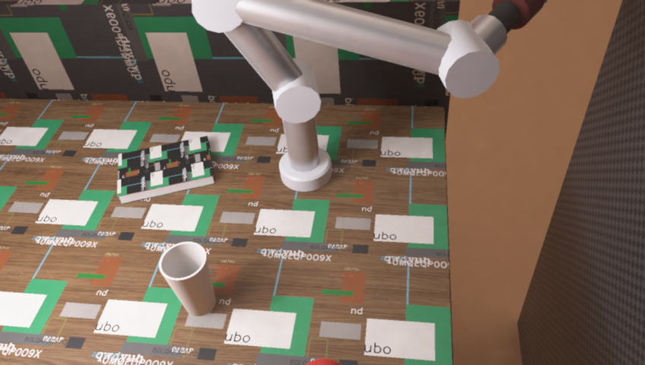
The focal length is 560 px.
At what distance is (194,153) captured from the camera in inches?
44.24

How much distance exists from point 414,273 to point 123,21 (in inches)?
30.54

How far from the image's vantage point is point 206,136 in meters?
1.160

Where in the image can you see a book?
(164,169)

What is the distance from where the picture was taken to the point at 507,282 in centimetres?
190.9

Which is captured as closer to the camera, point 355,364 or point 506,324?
point 355,364

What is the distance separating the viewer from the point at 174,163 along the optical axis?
1.109 metres

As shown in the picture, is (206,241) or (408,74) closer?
(206,241)

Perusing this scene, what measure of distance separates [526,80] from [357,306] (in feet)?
7.054

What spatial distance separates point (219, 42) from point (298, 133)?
32.4 centimetres

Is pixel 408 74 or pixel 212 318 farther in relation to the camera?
pixel 408 74

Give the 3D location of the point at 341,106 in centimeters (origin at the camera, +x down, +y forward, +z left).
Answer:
(-16.6, 123.0, -4.3)

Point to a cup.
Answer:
[193,285]

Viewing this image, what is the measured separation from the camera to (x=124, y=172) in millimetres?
1102

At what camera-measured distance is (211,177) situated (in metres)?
1.079

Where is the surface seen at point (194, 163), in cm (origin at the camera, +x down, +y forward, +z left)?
(-3.7, 110.3, 25.3)

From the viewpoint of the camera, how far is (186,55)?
1194 mm

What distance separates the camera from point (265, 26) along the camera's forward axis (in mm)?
797

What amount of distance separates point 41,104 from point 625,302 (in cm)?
129.6
